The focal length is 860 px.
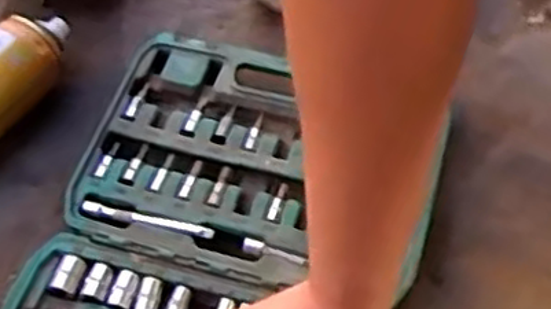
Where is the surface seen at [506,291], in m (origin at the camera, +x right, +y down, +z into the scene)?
(0.156, 0.093, 0.589)

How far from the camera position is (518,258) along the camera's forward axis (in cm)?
60.4

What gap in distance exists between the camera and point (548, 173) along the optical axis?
64.6cm

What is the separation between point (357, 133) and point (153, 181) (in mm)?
297

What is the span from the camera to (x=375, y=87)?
1.139 ft

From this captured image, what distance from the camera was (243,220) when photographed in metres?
0.604

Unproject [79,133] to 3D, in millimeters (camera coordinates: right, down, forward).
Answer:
(-157, -16, 682)

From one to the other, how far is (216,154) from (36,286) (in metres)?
0.162

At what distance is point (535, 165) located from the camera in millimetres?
652

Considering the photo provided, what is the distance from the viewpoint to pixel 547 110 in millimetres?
681

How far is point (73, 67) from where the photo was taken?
71.6cm

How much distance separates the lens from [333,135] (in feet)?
1.180

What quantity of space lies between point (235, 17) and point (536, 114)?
263mm

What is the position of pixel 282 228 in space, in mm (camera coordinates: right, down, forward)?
(4, 52, 600)

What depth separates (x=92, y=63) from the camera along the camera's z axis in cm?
72.2
